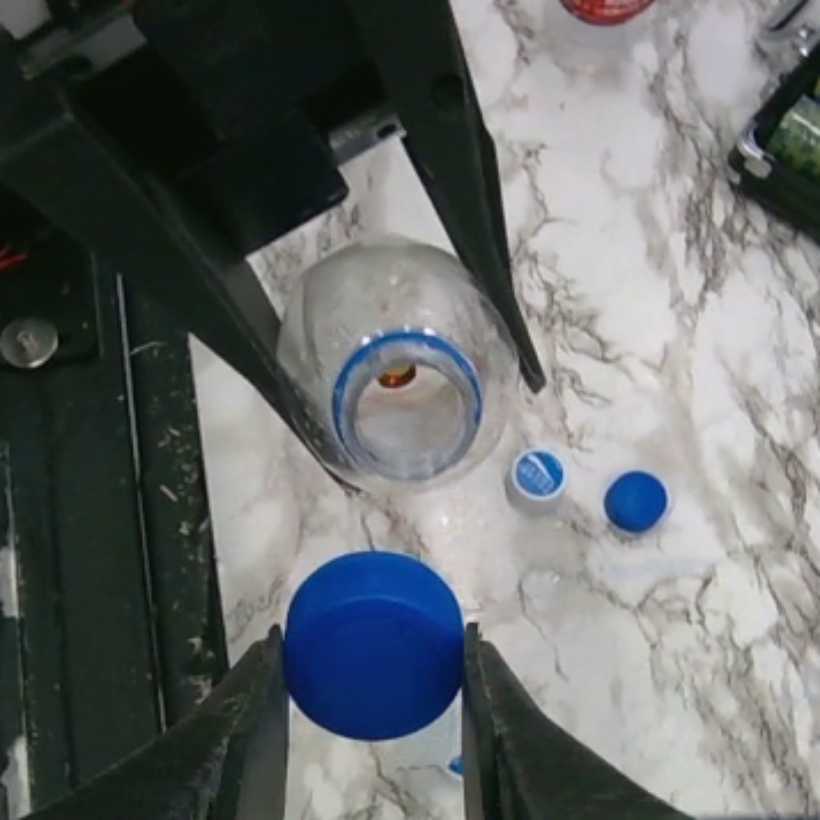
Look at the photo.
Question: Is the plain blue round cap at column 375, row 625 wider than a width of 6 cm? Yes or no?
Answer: no

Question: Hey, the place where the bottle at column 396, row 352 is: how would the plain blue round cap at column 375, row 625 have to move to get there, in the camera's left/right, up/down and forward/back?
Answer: 0.2 cm to the right / 5.0 cm up / 3.7 cm forward

